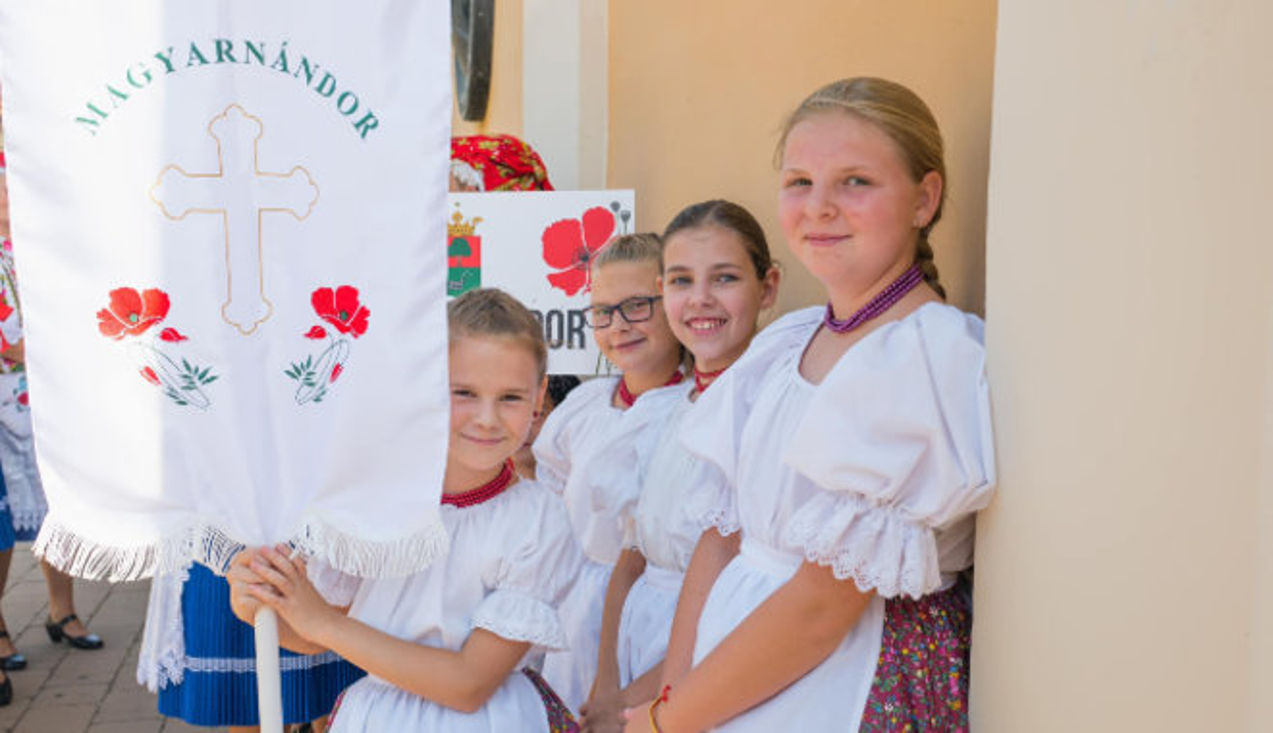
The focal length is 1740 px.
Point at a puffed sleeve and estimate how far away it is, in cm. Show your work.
Position in the image: (895, 452)
Edge pixels: (853, 579), (942, 305)
Size in pixels = sqrt((942 - 853)^2 + (579 - 305)^2) = 288 px
True size: about 29.8 cm
Depth = focal length * true size / size in pixels = 1740 * 29.8 / 288 = 180.0 cm
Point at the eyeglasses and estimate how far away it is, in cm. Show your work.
Position in the image: (622, 309)
Edge pixels: (585, 319), (660, 298)
Size in pixels = sqrt((660 - 585)^2 + (319 - 298)^2) = 78 px
True size: about 12.2 cm
Depth = focal length * true size / size in pixels = 1740 * 12.2 / 78 = 272.2 cm
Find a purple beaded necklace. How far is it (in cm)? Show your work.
Position in the image: (876, 301)
Edge pixels: (830, 328), (922, 274)
Size in pixels = sqrt((922 - 830)^2 + (328 - 274)^2) = 107 px
True size: about 12.1 cm
Depth = focal length * true size / size in pixels = 1740 * 12.1 / 107 = 196.8 cm
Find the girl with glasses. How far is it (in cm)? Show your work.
Position in the image: (589, 427)
Edge pixels: (562, 697), (635, 234)
Size in pixels = sqrt((635 - 562)^2 + (697 - 234)^2) = 469 px
True size: about 73.8 cm
Depth = focal length * true size / size in pixels = 1740 * 73.8 / 469 = 273.8 cm
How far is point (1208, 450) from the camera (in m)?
1.45
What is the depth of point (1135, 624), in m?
1.54
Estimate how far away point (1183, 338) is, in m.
1.48
